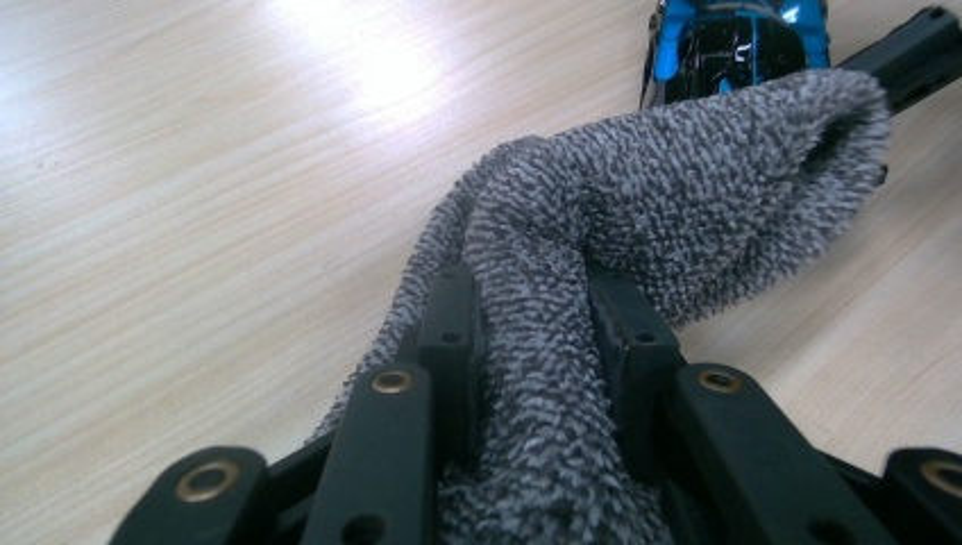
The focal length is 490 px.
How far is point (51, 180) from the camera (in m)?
0.197
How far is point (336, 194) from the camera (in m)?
0.187
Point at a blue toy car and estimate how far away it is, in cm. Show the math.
Location: (729, 44)
Edges: (650, 53), (827, 53)
Size in the image = 827 - 650 = 177 px
Actual size ≈ 6.5 cm
Distance = focal length · actual size / size in the image = 490 · 6.5 / 177 = 18.0 cm
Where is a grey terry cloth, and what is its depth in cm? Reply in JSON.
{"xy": [699, 194], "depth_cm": 9.6}
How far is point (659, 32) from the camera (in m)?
0.203
